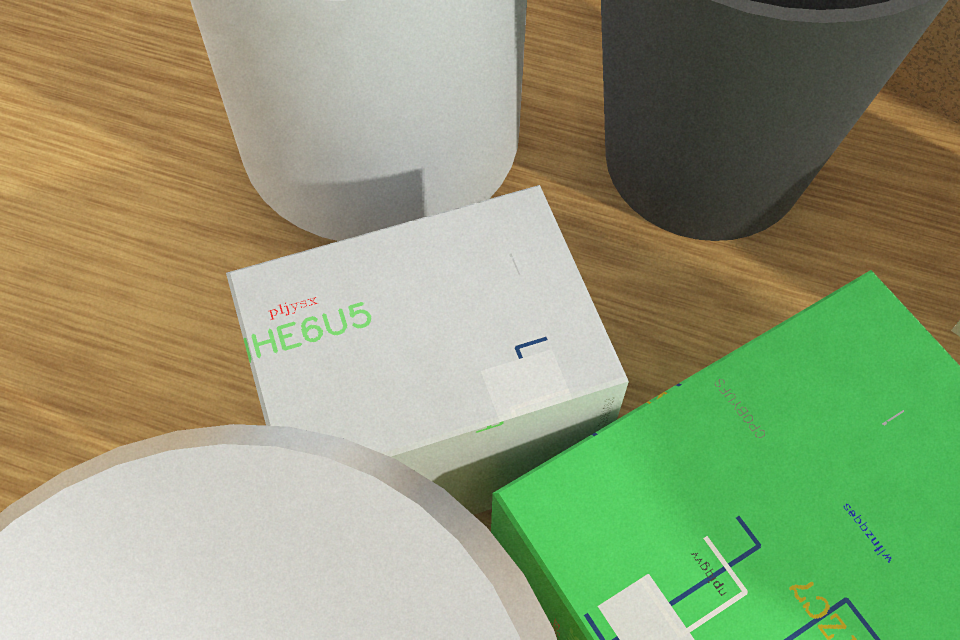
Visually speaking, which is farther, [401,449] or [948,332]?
[948,332]

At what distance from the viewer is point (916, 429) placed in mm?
191

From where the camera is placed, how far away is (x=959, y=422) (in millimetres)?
192

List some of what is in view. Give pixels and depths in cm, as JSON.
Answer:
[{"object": "box", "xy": [436, 344], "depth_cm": 18.7}]

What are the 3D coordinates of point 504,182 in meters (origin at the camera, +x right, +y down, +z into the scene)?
(0.006, -0.035, 0.264)

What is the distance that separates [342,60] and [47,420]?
0.11m

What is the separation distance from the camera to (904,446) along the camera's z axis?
0.622 ft

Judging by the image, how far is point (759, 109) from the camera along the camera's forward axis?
202 millimetres

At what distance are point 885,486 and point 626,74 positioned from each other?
3.82 inches

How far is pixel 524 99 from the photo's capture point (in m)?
0.28

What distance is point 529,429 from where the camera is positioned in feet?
0.62

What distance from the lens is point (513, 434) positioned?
188 millimetres

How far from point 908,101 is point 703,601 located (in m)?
0.17

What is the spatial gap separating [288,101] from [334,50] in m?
0.02

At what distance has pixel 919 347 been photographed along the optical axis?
0.20m

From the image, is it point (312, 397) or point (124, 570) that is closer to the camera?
point (124, 570)

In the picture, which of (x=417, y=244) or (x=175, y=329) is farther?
(x=175, y=329)

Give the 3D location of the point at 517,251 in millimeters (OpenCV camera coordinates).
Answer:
(7, -13, 197)
